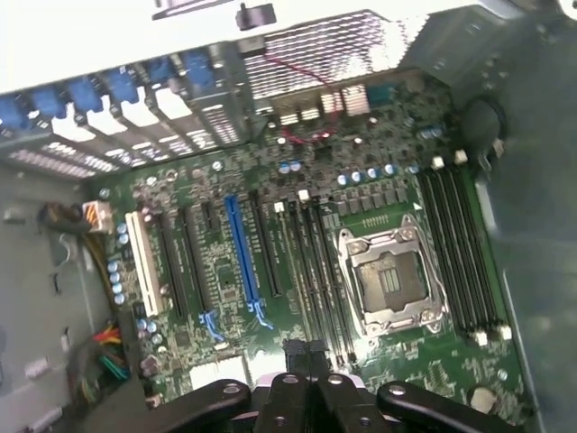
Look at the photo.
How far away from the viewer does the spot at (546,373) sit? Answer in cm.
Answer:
About 26.9 centimeters from the camera.
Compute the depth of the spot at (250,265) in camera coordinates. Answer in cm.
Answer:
Maybe 29.5 centimeters.
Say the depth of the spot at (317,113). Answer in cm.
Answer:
29.3 centimeters, roughly.
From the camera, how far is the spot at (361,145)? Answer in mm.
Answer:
Roughly 306 millimeters from the viewpoint.
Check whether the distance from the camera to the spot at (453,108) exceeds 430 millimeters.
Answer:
No
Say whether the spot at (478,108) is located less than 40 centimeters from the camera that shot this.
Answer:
Yes
